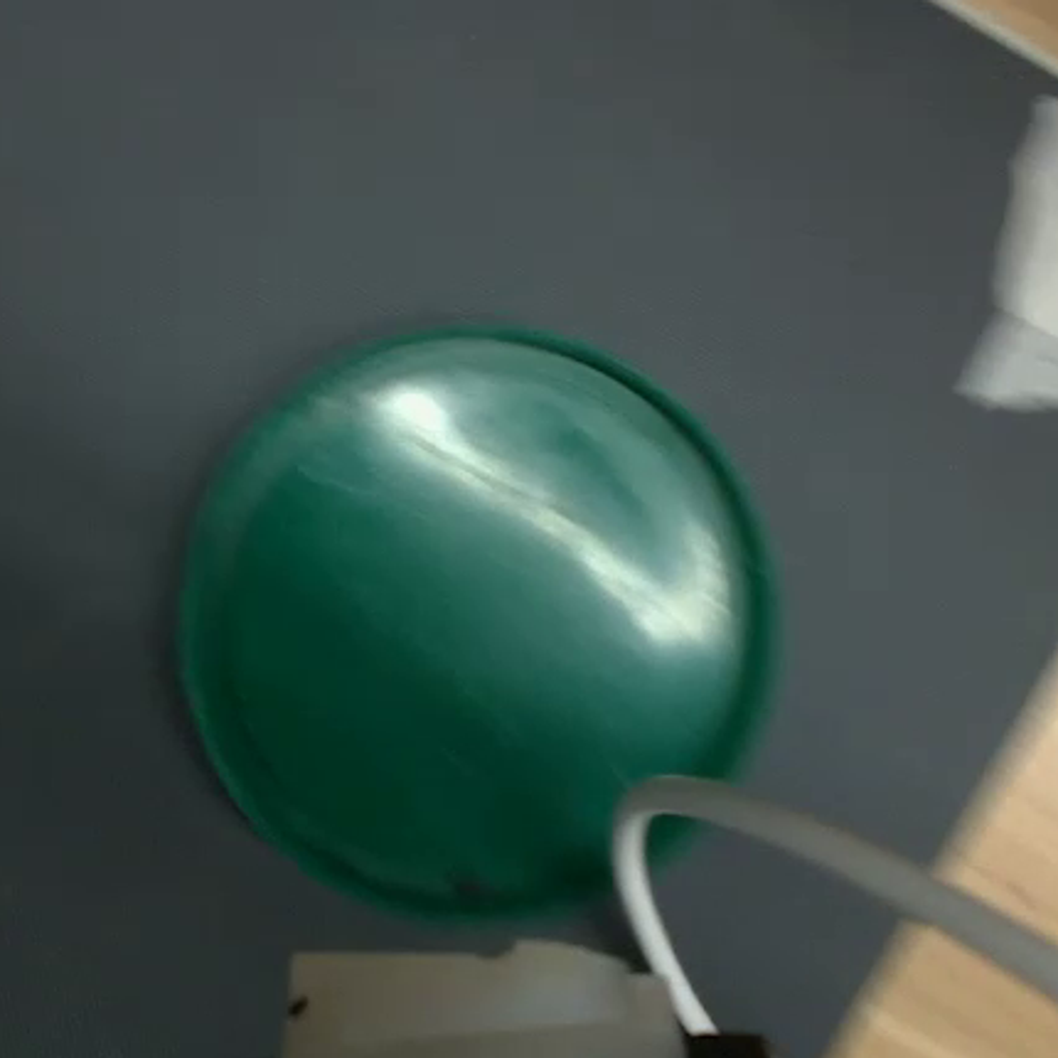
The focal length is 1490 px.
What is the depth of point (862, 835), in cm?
23.4
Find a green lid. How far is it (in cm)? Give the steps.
Position in the image: (478, 601)
Opposite edges: (250, 815), (692, 423)
Span in pixels = sqrt((692 - 250)**2 + (815 - 423)**2) = 591 px
Real span ~ 8.7 cm
Depth = focal length * real span / span in pixels = 1490 * 8.7 / 591 = 21.9 cm
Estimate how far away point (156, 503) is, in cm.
22.2
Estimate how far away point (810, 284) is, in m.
0.224
